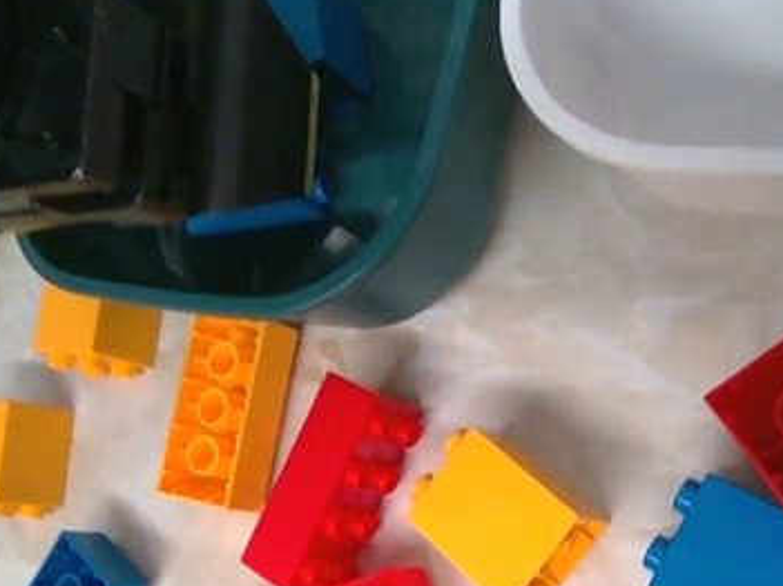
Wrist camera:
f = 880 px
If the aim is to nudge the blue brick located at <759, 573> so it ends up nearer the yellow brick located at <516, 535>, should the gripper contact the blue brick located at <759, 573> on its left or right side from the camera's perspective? right
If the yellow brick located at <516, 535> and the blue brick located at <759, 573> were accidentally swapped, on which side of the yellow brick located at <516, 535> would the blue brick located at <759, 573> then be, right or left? left
